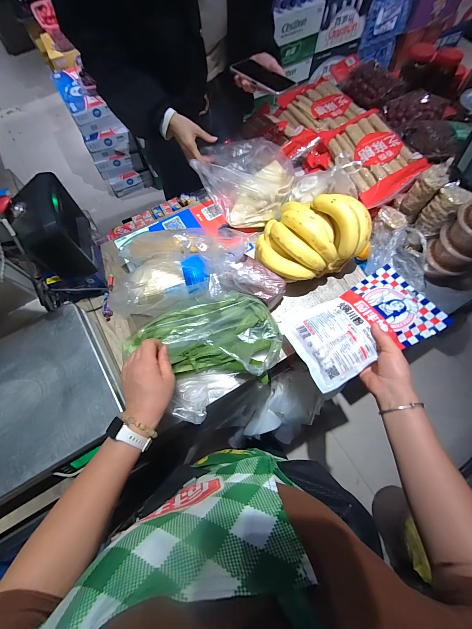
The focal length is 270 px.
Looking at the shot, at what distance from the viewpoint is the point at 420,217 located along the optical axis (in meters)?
0.665

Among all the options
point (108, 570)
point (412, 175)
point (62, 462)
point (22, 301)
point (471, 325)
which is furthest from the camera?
point (471, 325)

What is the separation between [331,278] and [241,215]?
26.8 cm

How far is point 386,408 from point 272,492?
0.868ft

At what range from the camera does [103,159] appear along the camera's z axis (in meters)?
1.626

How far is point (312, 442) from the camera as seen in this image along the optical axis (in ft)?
4.266

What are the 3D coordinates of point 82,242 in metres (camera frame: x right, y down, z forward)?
(-0.321, -0.150, 0.564)

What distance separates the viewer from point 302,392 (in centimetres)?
71.9

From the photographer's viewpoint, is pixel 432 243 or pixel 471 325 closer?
pixel 432 243

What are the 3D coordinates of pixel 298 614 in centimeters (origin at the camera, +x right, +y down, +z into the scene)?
(4.0, 19.0, 17.1)

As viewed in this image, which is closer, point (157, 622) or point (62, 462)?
point (157, 622)

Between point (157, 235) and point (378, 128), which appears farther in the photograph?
point (378, 128)

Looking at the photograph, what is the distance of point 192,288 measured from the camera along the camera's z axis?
0.564m

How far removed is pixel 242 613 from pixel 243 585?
1.5 cm

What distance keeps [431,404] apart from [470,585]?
1.555 meters

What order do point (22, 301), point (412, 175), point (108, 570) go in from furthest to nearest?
point (412, 175) > point (22, 301) > point (108, 570)

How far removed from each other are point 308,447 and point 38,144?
272.4 centimetres

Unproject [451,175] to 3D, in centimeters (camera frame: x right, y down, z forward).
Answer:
(47.4, -30.6, 59.4)

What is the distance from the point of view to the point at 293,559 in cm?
20.2

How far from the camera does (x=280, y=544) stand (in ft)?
0.698

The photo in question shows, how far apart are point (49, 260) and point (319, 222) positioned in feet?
1.752

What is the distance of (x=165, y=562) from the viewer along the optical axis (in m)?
0.214

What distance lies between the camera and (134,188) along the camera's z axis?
180.7 cm
